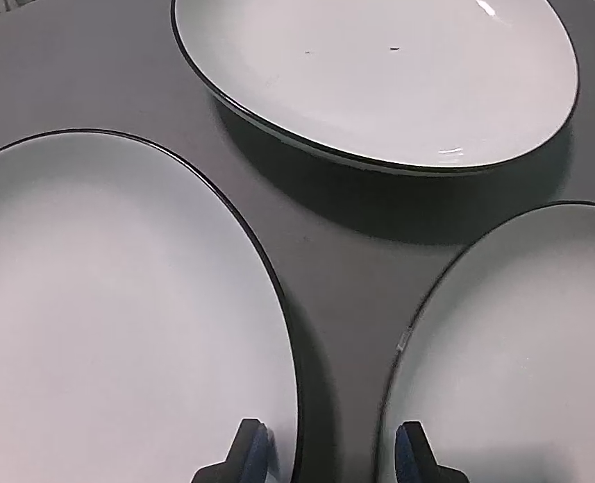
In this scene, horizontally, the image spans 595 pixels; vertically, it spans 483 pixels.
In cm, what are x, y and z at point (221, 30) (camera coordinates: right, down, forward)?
(-3.1, -8.5, 15.3)

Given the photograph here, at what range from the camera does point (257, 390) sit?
110 mm

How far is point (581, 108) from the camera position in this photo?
0.176m

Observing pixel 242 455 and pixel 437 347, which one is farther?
pixel 437 347

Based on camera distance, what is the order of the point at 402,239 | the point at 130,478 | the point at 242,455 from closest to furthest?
the point at 242,455 < the point at 130,478 < the point at 402,239

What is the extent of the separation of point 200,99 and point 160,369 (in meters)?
0.103

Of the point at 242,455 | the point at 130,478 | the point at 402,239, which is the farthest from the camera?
the point at 402,239

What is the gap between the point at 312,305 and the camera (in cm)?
13.8

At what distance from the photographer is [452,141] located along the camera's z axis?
0.150m

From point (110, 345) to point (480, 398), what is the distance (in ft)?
0.401

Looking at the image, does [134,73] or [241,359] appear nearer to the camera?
[241,359]

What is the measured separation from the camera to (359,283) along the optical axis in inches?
5.54

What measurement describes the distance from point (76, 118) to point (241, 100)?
75 millimetres

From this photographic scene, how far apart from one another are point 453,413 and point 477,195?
3.28 inches

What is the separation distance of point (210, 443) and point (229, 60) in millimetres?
134

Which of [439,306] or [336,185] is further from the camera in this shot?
[336,185]

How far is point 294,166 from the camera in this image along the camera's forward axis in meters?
0.153

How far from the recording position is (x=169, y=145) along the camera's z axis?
0.153 m

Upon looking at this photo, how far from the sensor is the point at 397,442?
0.100 metres

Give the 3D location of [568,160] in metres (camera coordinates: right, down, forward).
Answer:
(0.122, -0.043, 0.164)

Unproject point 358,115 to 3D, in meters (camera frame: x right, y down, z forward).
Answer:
(0.022, -0.049, 0.156)

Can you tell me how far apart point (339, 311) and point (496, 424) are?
6.6 cm

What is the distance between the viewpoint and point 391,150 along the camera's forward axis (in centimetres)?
14.8
